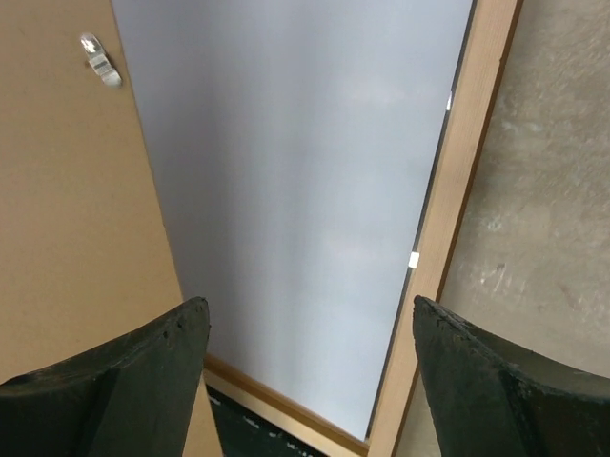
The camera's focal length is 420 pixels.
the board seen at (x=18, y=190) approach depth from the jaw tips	1.7 inches
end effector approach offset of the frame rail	3.1 inches
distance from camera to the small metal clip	6.8 inches
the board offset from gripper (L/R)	Left 4.6 inches
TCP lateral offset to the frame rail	Right 3.0 inches
